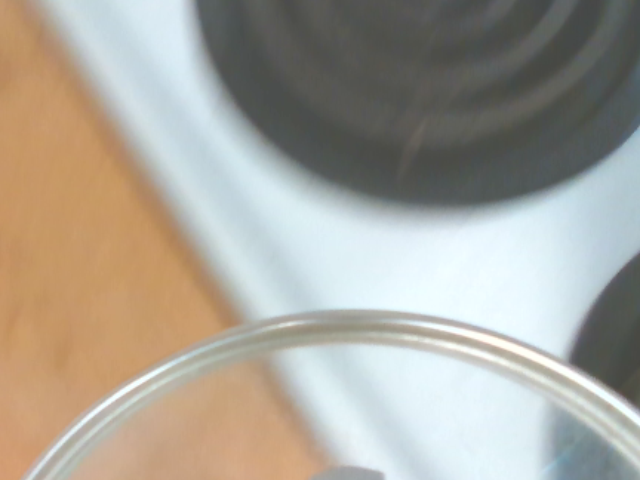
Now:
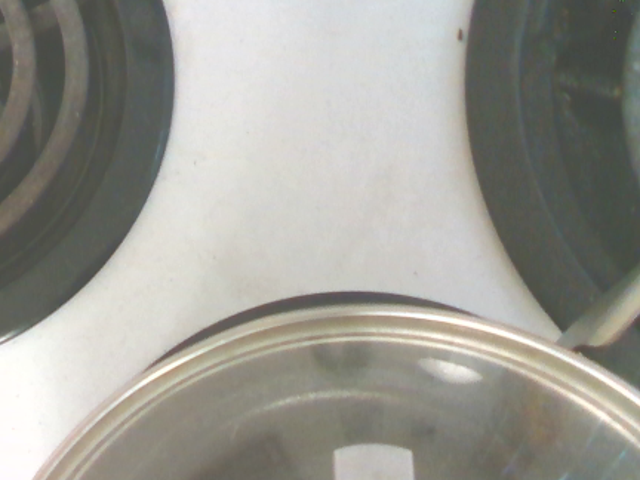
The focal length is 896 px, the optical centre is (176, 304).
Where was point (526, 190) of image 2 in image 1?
out of view
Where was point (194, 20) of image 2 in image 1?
out of view
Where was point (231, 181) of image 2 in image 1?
out of view
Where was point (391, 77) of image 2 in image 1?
out of view
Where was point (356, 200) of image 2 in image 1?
out of view
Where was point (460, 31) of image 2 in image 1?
out of view
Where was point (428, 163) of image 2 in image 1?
out of view
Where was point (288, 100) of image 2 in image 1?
out of view
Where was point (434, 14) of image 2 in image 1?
out of view
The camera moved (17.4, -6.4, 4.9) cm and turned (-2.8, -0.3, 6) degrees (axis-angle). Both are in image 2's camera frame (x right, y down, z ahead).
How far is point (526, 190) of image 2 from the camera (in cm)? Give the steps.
In image 1: out of view, so can't triangulate
Estimated depth ≈ 26.9 cm
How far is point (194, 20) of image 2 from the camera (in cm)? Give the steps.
In image 1: out of view, so can't triangulate
Estimated depth ≈ 29.3 cm
